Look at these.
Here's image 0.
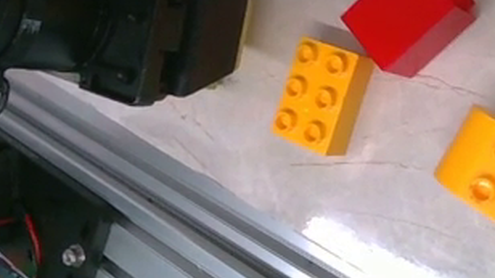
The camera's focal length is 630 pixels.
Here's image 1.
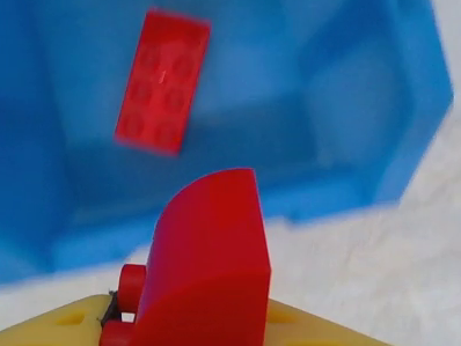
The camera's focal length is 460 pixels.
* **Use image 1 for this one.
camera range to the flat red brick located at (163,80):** 0.214 metres.
